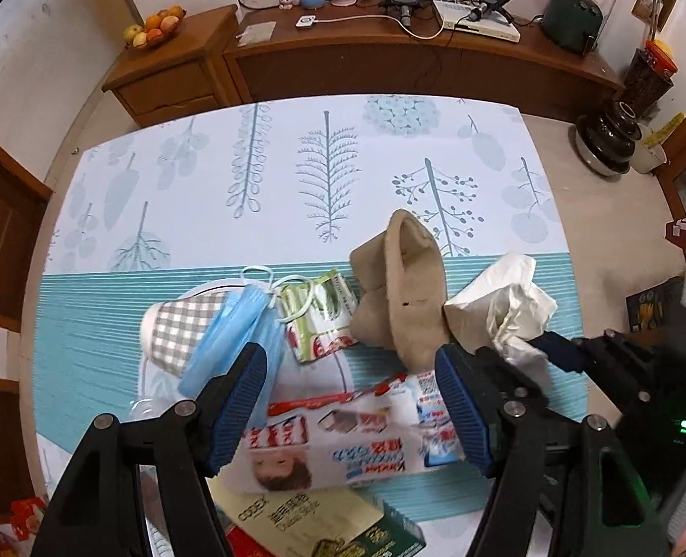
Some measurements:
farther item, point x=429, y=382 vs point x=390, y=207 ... point x=390, y=207
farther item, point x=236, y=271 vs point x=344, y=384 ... point x=236, y=271
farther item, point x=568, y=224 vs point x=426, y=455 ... point x=568, y=224
